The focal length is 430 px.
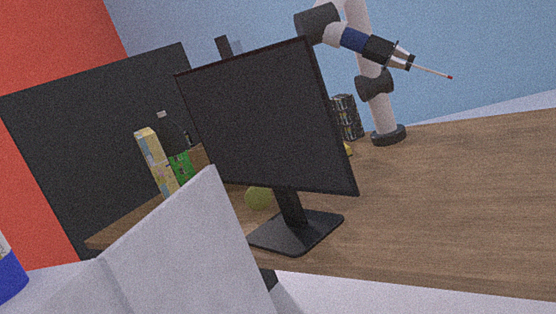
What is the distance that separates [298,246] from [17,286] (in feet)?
1.831

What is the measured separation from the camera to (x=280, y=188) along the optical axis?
38.30 inches

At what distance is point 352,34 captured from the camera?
1.020m

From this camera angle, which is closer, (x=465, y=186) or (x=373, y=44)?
(x=465, y=186)

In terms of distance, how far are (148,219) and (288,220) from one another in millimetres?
519

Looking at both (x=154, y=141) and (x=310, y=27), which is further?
(x=154, y=141)

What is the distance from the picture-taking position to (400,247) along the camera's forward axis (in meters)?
0.804

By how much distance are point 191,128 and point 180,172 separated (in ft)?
1.440

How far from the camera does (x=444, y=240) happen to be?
2.533 ft

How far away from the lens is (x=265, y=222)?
3.618 ft

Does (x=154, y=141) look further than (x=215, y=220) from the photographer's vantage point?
Yes

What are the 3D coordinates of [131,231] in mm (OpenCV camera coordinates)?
(-175, 89, 529)

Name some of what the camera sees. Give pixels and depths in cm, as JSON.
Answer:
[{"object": "bottle", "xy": [175, 148], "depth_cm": 154.4}, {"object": "box", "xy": [157, 161], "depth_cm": 132.5}, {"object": "monitor", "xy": [273, 136], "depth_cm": 90.3}]

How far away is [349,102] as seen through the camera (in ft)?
4.849

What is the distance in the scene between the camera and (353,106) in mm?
1486

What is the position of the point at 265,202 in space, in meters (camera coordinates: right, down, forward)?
(-0.032, 0.124, 1.190)

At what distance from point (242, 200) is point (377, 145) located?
0.462 m

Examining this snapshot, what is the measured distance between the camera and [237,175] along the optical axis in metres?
1.090
